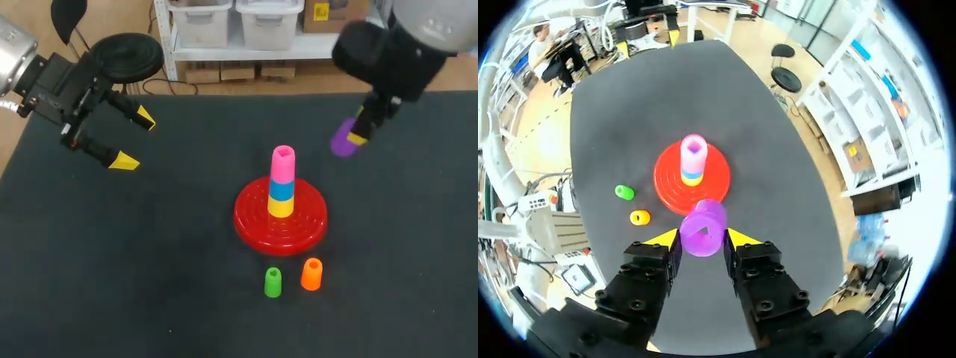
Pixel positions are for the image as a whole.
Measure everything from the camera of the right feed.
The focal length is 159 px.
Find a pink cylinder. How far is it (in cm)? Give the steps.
Location: (695, 154)
Endpoints: (680, 154), (706, 154)
Size in the image = 706 - 680 = 26 px
Real size: about 3.5 cm
Depth = focal length * real size / size in the image = 159 * 3.5 / 26 = 21.4 cm
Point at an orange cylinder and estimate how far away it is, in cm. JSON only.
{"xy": [639, 218], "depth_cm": 27.5}
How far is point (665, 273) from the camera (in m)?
0.072
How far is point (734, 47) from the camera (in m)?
1.600
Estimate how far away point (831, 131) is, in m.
1.153
